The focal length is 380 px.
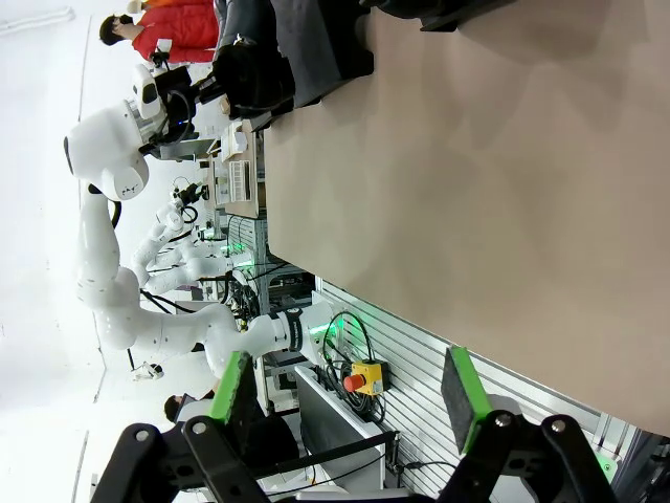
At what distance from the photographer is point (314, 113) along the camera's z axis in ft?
2.639

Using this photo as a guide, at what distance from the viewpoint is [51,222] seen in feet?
13.923

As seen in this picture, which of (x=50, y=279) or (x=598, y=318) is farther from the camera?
(x=50, y=279)

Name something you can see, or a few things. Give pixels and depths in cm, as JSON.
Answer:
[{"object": "table", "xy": [471, 157], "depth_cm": 41.2}]

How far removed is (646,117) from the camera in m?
0.214

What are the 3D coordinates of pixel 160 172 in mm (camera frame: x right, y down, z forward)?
(-2463, -1217, 4878)

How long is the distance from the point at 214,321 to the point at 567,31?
0.961 m

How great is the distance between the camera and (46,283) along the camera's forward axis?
13.941 feet

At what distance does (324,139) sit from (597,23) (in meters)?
0.604

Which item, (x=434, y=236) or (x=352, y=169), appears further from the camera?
(x=352, y=169)

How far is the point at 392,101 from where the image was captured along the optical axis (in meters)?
0.537

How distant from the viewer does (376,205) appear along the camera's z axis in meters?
0.615

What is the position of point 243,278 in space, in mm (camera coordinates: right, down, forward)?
(-547, 114, 2208)

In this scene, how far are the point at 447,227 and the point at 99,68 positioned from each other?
5.945 m

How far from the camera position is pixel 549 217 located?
1.066 feet

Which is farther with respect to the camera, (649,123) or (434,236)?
(434,236)

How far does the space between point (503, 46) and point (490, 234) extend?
20.9 cm

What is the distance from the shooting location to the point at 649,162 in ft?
0.726
